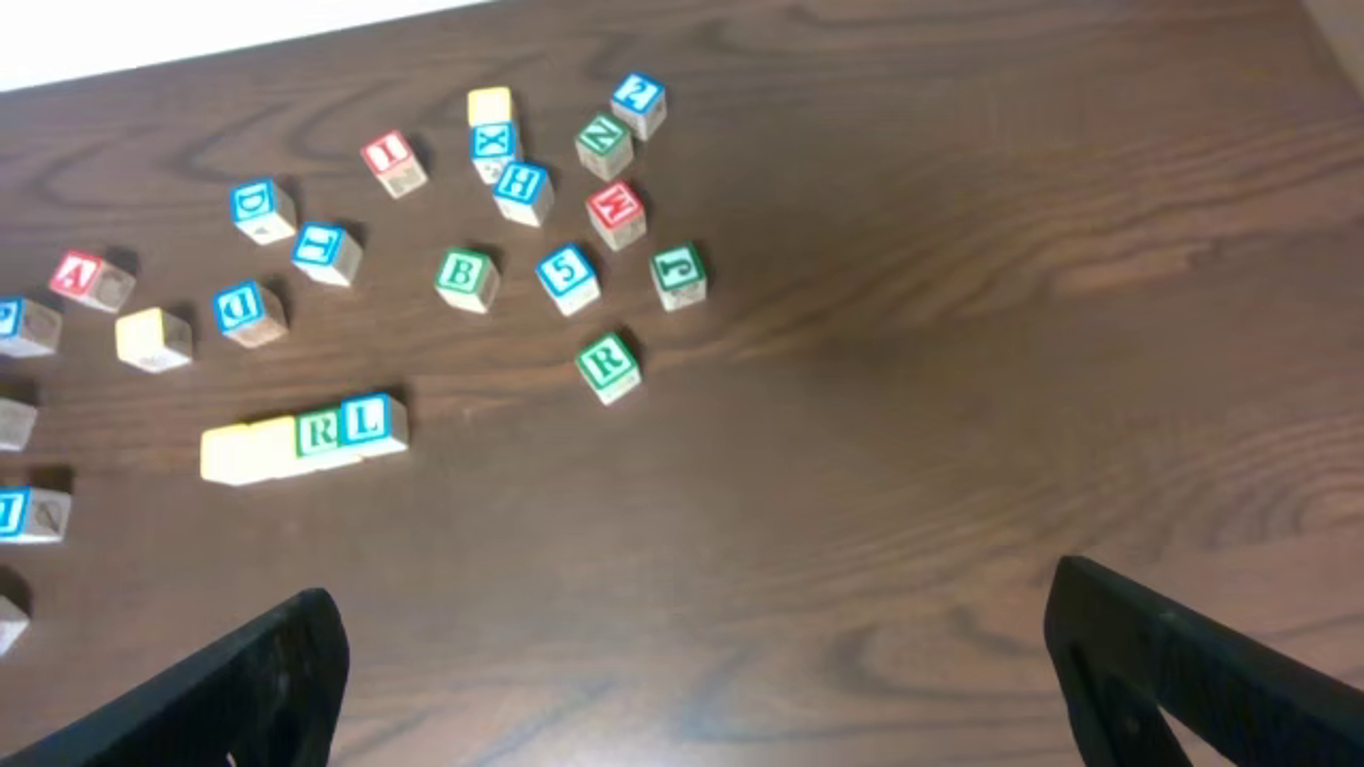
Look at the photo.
The width across the yellow block near (229, 465) works out to 3.5 centimetres.
The estimated width of the blue-lettered cube near (523, 192) is 3.7 centimetres.
The scene depth at the blue-lettered cube near (523, 192) is 47.6 centimetres.
